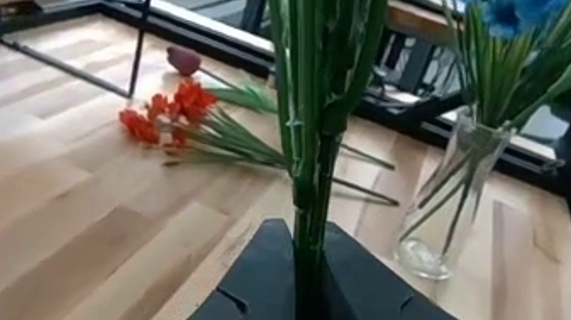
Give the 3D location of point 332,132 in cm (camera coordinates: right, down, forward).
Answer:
(0.8, -0.5, 9.3)

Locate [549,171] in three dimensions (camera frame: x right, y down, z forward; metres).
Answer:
(0.337, 0.015, 0.717)

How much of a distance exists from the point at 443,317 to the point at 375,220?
0.473 meters

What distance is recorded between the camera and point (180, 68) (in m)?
0.716

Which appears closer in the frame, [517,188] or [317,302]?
[317,302]

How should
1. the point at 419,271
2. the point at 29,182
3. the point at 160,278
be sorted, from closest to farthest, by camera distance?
the point at 160,278 < the point at 29,182 < the point at 419,271

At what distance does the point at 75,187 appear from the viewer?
0.447 metres

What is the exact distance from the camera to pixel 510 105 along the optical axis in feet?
1.352

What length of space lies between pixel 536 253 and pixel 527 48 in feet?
0.903

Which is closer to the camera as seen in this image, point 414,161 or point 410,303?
point 410,303

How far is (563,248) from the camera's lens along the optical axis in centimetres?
59.8

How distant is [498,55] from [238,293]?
1.156 feet

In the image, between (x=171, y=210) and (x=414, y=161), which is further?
(x=414, y=161)

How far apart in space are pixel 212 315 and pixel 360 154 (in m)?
0.599

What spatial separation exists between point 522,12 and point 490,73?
0.296ft

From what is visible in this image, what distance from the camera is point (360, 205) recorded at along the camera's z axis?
554mm

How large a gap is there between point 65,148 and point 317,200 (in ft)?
1.466

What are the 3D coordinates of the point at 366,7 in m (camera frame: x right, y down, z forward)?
(0.013, -0.025, 0.089)

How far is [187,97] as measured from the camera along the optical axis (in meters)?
0.553

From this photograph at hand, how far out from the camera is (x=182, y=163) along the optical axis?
0.527 metres

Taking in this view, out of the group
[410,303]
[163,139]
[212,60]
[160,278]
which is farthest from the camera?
[212,60]

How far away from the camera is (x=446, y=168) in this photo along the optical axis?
0.454 meters

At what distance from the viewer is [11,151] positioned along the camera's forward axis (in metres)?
0.463
